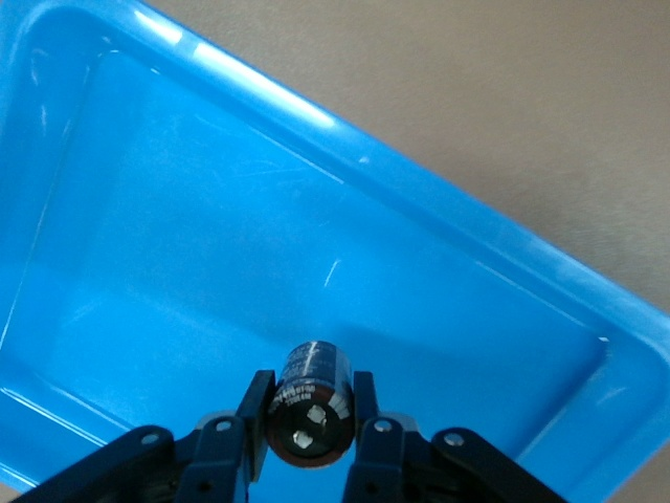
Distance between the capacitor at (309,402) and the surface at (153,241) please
13.0 cm.

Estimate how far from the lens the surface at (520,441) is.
21.9 cm.

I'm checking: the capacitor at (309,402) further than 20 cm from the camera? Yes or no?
No.

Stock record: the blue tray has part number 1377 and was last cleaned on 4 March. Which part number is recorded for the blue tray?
The blue tray's recorded part number is 1377.

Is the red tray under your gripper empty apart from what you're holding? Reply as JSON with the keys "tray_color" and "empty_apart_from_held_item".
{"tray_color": "blue", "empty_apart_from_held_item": true}

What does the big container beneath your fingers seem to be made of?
It seems to be made of glossy, smooth plastic.

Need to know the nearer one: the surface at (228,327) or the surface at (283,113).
The surface at (283,113).

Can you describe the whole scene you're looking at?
My two black gripper fingers are holding a dark cylindrical component, with its end facing the camera, over a shallow blue tray. The tray is otherwise empty, with some scuffs and shiny reflections, and it sits at an angle on a plain brownish-beige surface.

